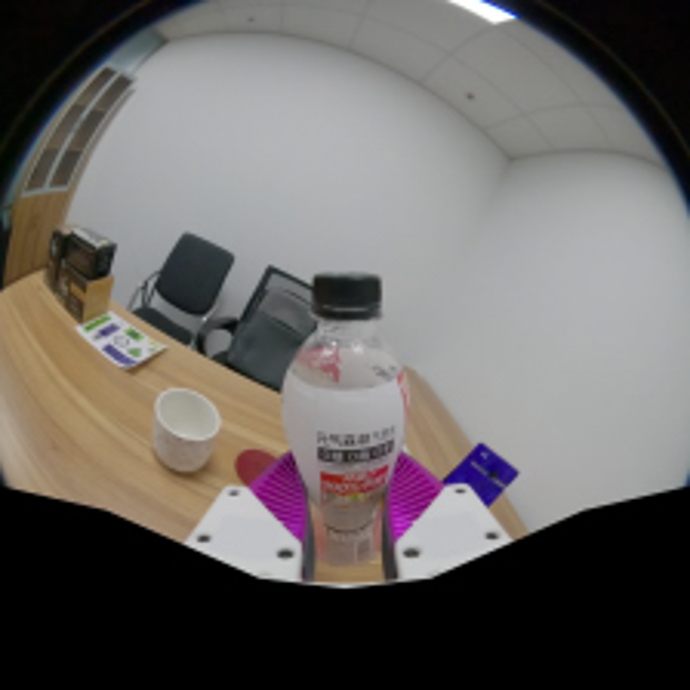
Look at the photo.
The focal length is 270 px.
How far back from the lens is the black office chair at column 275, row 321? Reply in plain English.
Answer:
The depth is 112.9 cm.
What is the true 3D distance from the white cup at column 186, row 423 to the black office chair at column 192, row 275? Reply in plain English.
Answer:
Around 116.9 cm, point to point.
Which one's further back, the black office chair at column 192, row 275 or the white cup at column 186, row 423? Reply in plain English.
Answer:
The black office chair is the more distant one.
